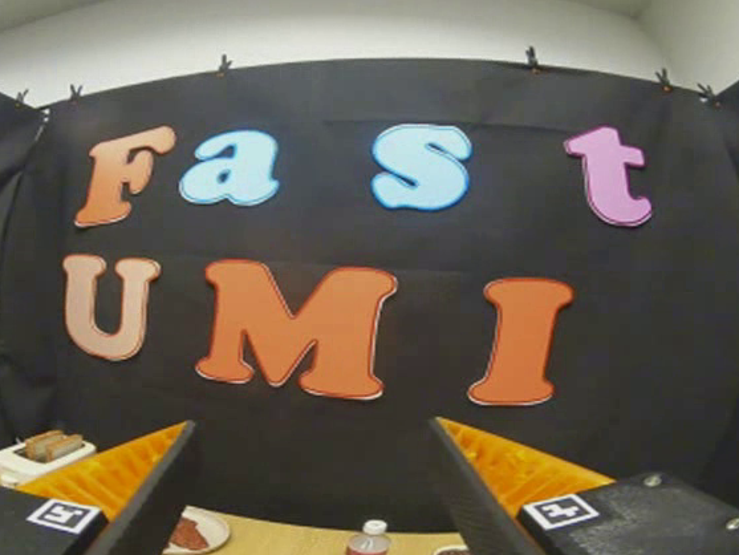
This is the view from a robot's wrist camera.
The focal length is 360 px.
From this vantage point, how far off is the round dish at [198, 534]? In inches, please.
21.2 inches

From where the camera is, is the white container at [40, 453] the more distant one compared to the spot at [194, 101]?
no

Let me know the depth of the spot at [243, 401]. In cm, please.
70.4 centimetres

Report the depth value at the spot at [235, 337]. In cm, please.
72.1 centimetres

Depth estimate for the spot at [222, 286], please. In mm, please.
736 millimetres

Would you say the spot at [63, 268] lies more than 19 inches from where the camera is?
yes

